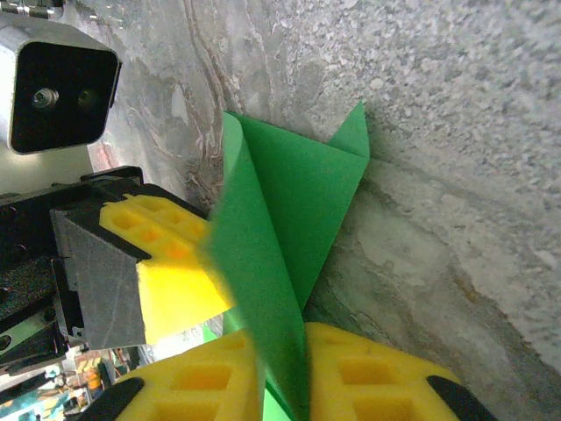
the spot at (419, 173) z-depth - 0.074 m
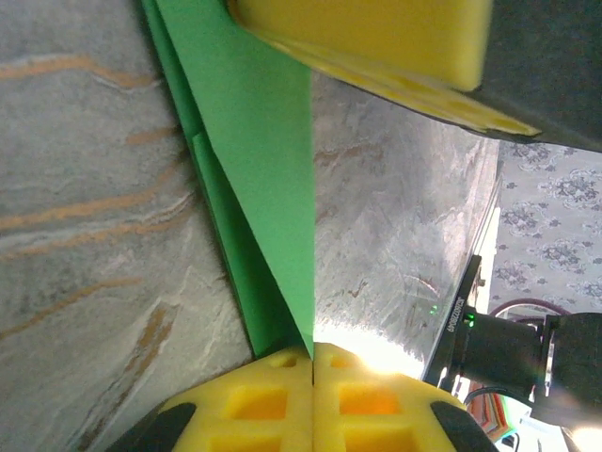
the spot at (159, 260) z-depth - 0.060 m
